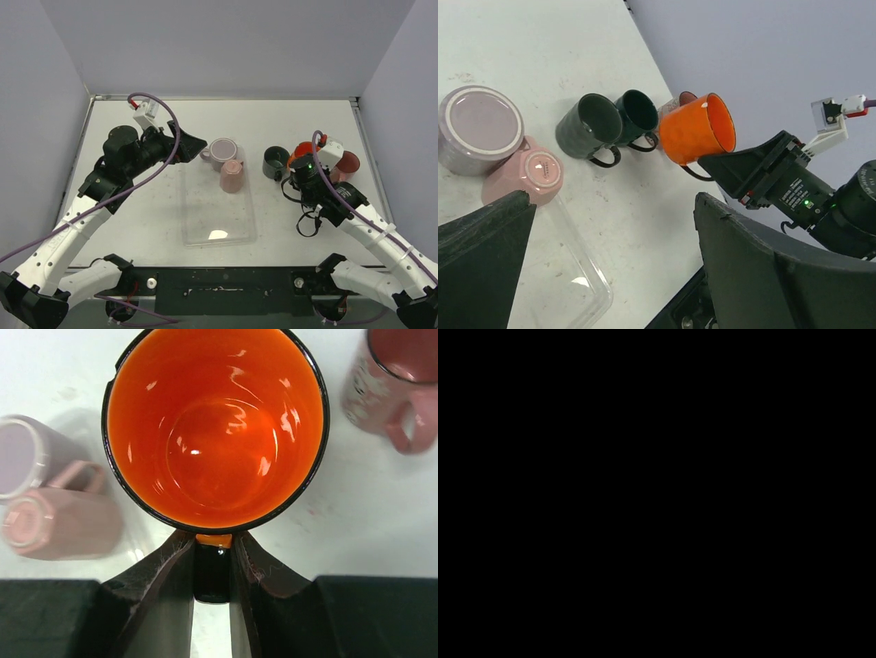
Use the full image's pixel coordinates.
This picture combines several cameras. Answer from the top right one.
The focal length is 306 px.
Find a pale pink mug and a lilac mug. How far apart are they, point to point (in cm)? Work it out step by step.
Pale pink mug: at (529, 175), depth ≈ 35.8 cm
Lilac mug: at (476, 127), depth ≈ 36.7 cm
Difference in the image plane ≈ 8.8 cm
Depth difference = 36.7 - 35.8 = 0.9 cm
Straight-line distance = √(difference in the image plane² + depth difference²) = √(8.8² + 0.9²) = 8.8 cm
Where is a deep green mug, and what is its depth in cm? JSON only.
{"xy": [637, 112], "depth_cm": 61.9}
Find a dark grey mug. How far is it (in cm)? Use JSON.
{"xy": [587, 124], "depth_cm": 51.9}
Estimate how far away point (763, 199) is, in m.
0.362
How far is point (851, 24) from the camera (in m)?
0.588
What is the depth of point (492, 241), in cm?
10.4
